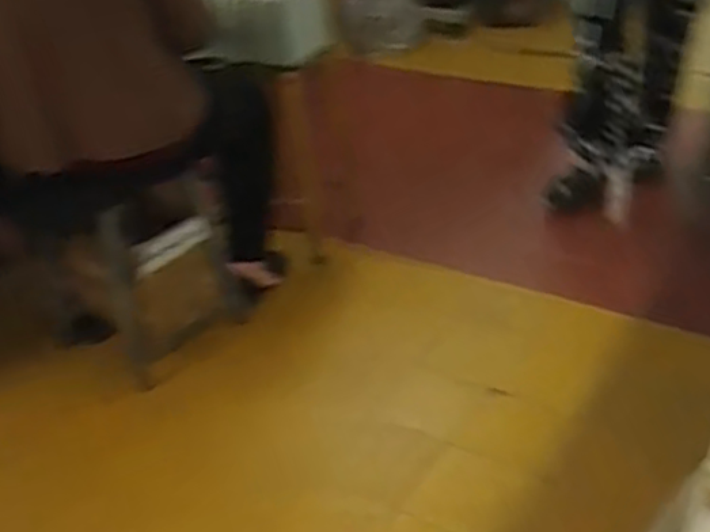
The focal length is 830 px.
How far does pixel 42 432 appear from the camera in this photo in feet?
5.87

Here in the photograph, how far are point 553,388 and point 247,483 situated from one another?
0.71 m

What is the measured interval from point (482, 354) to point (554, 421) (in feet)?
0.73

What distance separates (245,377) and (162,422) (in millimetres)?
197

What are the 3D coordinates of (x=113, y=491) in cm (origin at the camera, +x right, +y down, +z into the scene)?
(-46.8, 44.1, 165.0)

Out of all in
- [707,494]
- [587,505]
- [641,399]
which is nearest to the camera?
[707,494]

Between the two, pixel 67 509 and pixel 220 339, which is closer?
pixel 67 509

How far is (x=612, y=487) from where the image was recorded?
5.349 ft

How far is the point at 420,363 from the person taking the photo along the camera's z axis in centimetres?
185.1

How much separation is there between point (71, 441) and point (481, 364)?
0.89 metres

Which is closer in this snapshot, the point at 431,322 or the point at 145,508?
the point at 145,508

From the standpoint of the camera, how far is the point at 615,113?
7.452 ft

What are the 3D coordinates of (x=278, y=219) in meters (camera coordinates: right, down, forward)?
(-0.229, -0.142, 2.549)

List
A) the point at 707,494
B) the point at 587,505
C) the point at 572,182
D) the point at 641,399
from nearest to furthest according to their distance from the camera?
the point at 707,494 → the point at 587,505 → the point at 641,399 → the point at 572,182

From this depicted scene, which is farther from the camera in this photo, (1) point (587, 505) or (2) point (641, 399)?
(2) point (641, 399)

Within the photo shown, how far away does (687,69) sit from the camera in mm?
2351

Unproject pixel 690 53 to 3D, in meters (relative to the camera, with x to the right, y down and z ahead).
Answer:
(0.961, -0.609, 2.309)

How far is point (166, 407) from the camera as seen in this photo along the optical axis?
1809mm

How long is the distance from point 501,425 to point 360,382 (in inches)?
12.73

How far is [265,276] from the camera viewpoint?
6.807 feet

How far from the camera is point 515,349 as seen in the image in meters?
1.93

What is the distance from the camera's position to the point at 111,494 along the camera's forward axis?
5.406ft

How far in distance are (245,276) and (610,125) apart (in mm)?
1108
